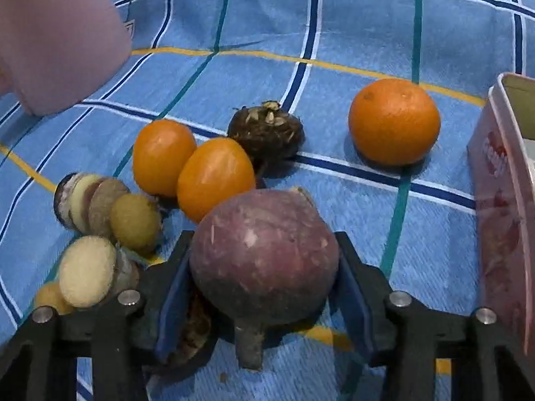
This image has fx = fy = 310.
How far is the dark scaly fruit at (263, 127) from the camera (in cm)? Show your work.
Real size ≈ 3.2 cm
Edges: (246, 106), (288, 159)
Apparent size = sqrt((288 - 246)^2 + (159 - 106)^2) = 68 px
Distance from the camera = focal length * real size / apparent size = 310 * 3.2 / 68 = 14.6 cm
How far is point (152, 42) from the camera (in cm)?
27.3
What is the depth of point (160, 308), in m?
0.074
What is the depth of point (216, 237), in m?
0.089
